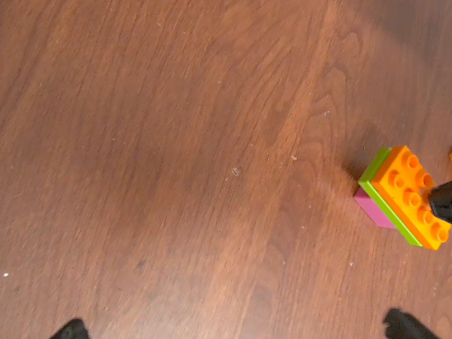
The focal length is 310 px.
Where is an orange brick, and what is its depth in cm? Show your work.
Pixel: (402, 182)
Opposite edges: (385, 160), (448, 236)
Size in the image = √((448 - 385)² + (236 - 160)²) = 99 px
Physical size ≈ 6.7 cm
Depth = focal length × physical size / size in the image = 310 × 6.7 / 99 = 21.0 cm
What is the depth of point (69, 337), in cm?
8.1
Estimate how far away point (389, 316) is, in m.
0.096
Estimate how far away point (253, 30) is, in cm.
21.8
